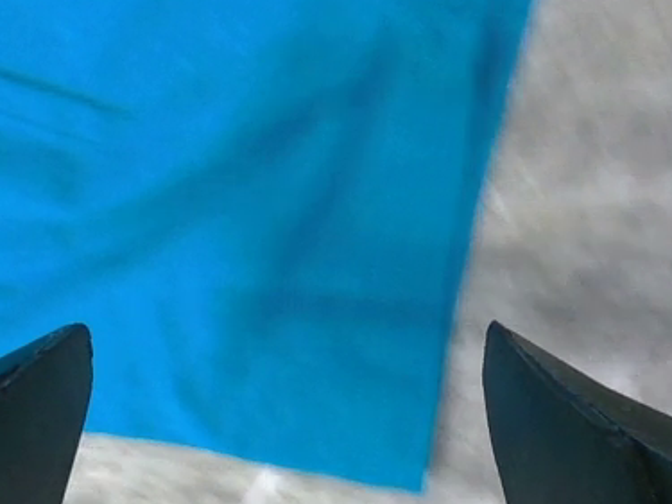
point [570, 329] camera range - 20 centimeters.
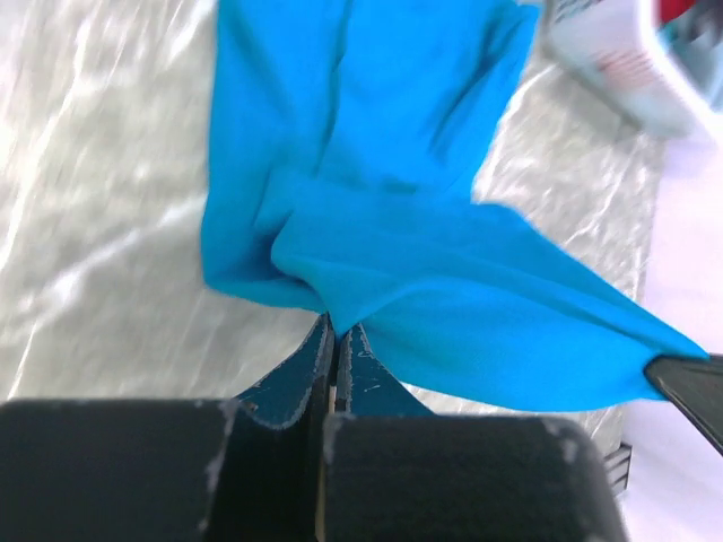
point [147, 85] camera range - 22 centimeters.
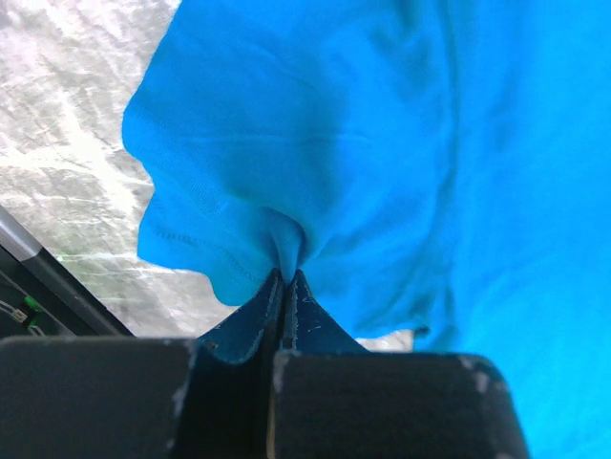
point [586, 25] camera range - 12 centimeters.
